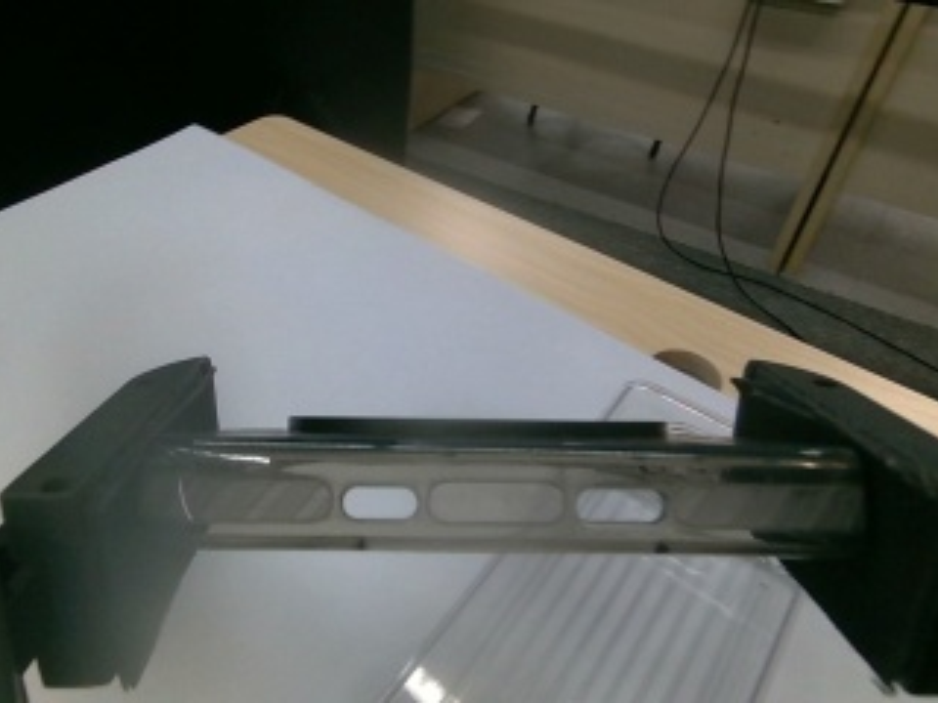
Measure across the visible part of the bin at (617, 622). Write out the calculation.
Actual size ≈ 16.2 cm
Opposite edges: (435, 628), (784, 628)
Apparent size = 784 − 435 = 349 px
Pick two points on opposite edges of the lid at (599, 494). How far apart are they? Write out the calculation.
Actual size ≈ 8.3 cm
Opposite edges: (151, 490), (863, 497)
Apparent size = √((863 − 151)² + (497 − 490)²) = 712 px
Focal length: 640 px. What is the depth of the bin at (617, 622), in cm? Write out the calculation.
Distance from the camera = focal length × actual size / apparent size = 640 × 16.2 / 349 = 29.7 cm
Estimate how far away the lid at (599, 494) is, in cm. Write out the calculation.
Distance from the camera = focal length × actual size / apparent size = 640 × 8.3 / 712 = 7.5 cm
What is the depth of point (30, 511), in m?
0.063
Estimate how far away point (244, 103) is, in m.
1.161
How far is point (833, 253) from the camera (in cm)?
157.3
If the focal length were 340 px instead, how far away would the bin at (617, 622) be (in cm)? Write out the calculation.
Distance from the camera = focal length × actual size / apparent size = 340 × 16.2 / 349 = 15.8 cm
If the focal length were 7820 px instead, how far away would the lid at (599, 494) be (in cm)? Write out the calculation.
Distance from the camera = focal length × actual size / apparent size = 7820 × 8.3 / 712 = 91.2 cm
